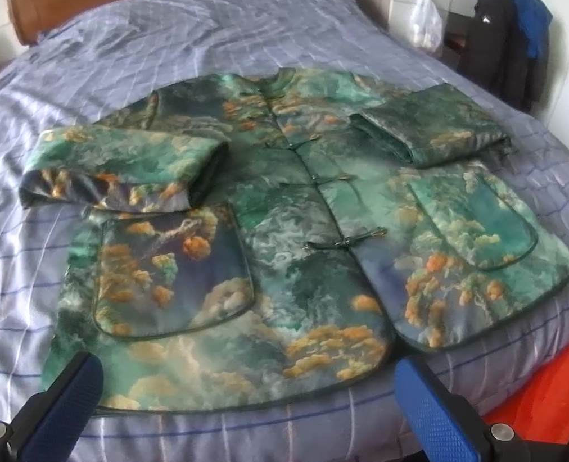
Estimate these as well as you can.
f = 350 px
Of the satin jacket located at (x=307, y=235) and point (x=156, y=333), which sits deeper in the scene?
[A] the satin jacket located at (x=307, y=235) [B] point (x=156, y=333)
[A]
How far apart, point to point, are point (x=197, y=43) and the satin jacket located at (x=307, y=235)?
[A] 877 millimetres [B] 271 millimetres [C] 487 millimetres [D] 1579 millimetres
[A]
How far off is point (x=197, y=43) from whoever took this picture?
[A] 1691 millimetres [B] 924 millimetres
[B]
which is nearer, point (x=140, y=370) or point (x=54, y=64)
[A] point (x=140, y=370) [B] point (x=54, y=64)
[A]
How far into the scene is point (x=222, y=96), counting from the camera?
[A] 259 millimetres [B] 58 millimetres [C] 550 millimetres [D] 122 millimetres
[C]
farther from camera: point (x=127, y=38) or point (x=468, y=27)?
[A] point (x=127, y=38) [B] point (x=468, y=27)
[B]
